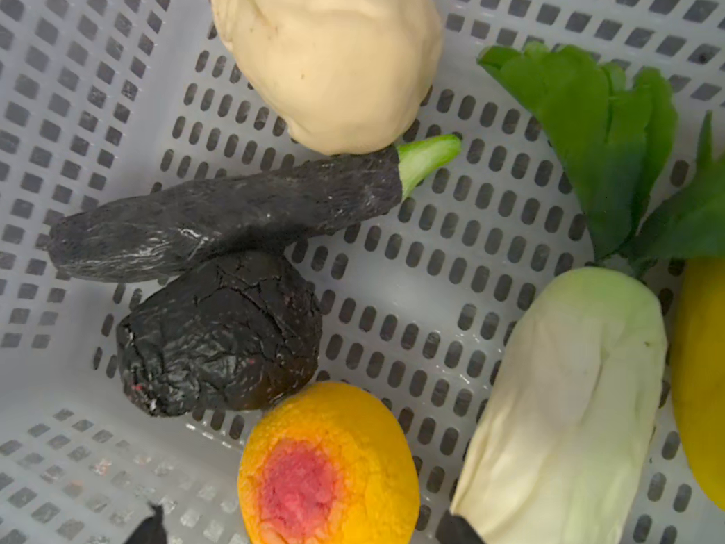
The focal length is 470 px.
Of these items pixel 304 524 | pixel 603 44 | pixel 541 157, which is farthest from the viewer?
pixel 541 157

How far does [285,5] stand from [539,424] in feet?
0.483

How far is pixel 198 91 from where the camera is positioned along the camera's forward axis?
21.6 centimetres

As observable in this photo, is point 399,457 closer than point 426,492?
Yes

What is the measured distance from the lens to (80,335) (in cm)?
21.0

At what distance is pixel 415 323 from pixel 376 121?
84 millimetres

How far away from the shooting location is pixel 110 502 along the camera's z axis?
163mm

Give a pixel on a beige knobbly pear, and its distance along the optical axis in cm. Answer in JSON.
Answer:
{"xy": [328, 42], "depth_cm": 14.4}

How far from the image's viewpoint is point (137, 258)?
0.172m

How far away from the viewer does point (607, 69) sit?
0.621 ft

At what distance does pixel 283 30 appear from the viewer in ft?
0.474

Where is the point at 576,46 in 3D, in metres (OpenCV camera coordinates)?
(0.079, -0.080, 0.190)

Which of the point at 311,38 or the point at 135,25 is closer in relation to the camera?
the point at 311,38

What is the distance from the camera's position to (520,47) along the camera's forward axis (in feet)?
0.650

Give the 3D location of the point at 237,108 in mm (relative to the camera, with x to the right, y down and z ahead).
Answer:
(-60, -72, 214)

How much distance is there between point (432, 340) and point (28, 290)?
0.573ft

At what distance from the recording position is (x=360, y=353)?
8.19 inches

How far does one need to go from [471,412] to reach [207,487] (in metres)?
0.115
